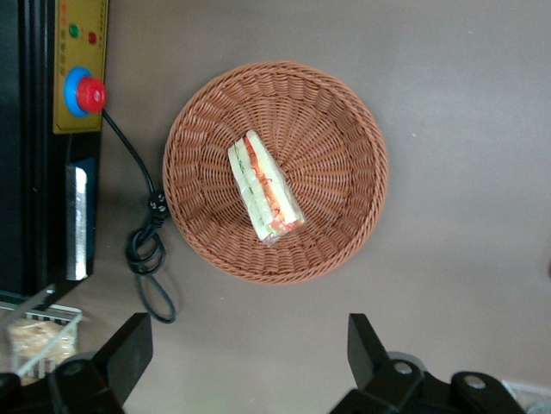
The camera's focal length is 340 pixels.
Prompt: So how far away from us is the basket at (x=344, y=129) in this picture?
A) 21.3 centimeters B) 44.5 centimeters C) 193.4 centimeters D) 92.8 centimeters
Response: B

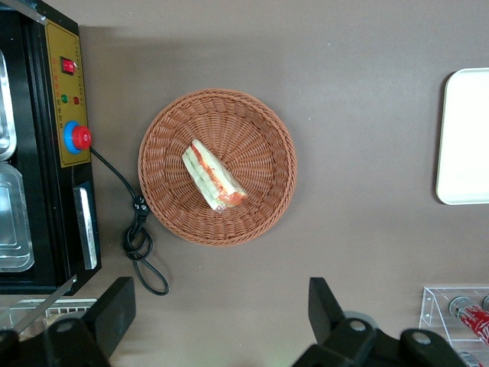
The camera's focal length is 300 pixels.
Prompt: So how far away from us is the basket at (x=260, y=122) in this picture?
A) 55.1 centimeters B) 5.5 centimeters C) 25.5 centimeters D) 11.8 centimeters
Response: A

